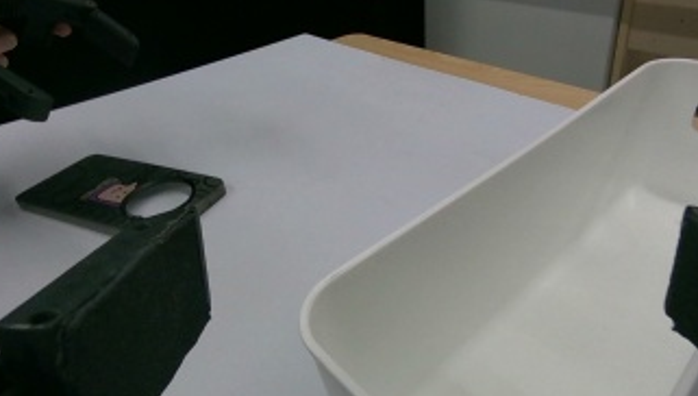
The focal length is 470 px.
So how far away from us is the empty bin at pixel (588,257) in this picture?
10.6 inches
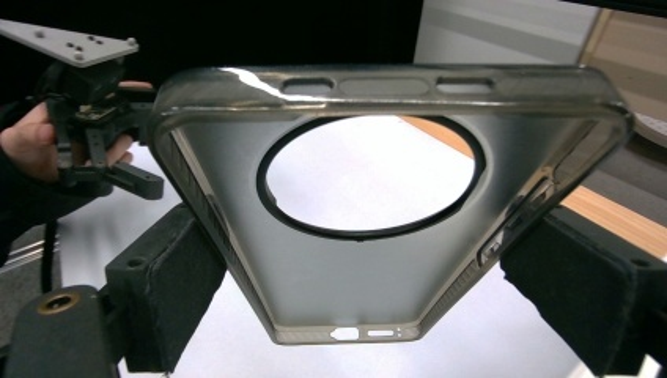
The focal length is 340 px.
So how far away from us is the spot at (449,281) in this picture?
4.2 inches
